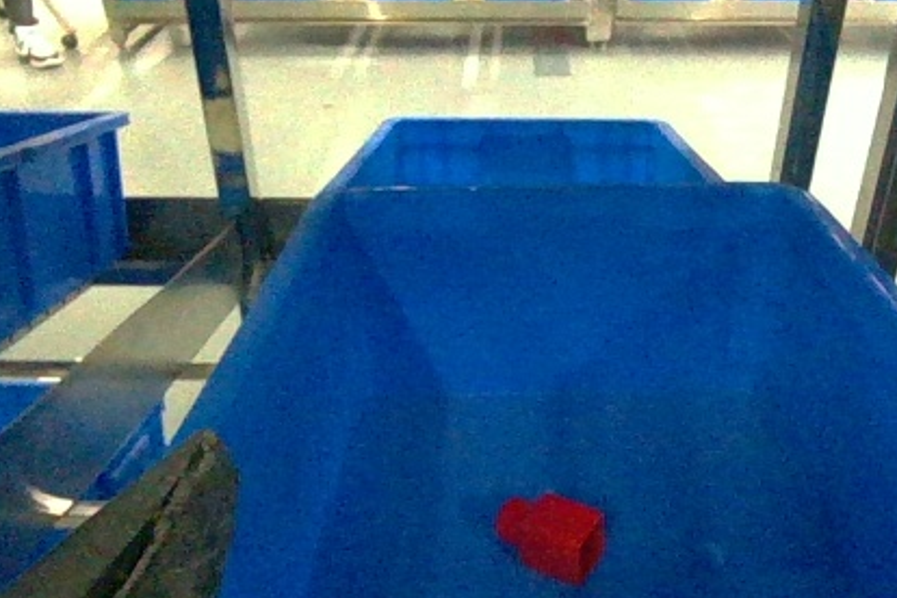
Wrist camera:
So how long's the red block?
6.6 cm.
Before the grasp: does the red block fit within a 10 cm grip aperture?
Yes.
